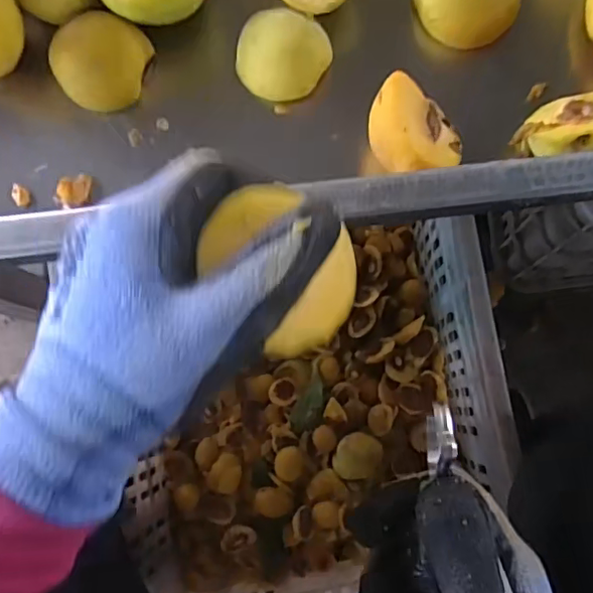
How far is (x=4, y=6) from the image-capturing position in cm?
34.4

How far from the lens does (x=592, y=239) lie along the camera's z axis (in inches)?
20.38

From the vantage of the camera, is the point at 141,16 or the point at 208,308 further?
the point at 141,16

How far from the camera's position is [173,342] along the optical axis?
0.184m

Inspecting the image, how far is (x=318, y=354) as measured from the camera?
60.8 centimetres

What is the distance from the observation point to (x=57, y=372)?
0.191 m

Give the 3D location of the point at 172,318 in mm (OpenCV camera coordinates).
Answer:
(-39, 7, 186)

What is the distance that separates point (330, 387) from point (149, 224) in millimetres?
421

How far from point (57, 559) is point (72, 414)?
5.4 cm

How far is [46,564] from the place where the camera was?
0.632 ft

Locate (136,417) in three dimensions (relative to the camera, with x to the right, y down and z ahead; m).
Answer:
(-0.051, 0.040, 0.188)

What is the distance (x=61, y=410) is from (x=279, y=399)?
0.423m

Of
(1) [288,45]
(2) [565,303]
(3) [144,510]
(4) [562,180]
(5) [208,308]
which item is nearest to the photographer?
(5) [208,308]

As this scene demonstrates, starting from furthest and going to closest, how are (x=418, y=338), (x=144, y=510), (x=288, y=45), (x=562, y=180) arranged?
(x=418, y=338) → (x=144, y=510) → (x=288, y=45) → (x=562, y=180)

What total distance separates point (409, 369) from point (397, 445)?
0.079m

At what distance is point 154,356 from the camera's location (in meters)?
0.184

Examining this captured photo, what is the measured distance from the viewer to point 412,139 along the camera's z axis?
0.297 meters

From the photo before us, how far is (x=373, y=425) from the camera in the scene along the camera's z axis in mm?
567

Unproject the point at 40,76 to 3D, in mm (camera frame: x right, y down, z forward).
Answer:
(-156, -135, 377)

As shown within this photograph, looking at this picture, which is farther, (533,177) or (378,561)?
(533,177)

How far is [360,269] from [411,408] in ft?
0.509

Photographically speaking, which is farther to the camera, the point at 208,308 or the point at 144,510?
the point at 144,510

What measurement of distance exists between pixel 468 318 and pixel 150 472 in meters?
0.346
